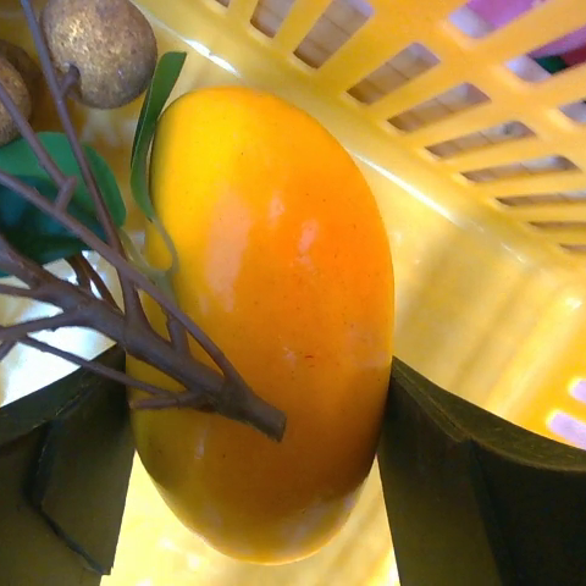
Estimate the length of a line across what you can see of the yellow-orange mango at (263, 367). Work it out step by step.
Real size ≈ 10.6 cm
Opposite edges: (249, 561), (283, 102)
Apparent size = √((283 − 249)² + (561 − 102)²) = 460 px
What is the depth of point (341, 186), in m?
0.102
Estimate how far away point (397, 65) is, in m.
0.118
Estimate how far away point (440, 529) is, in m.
0.088
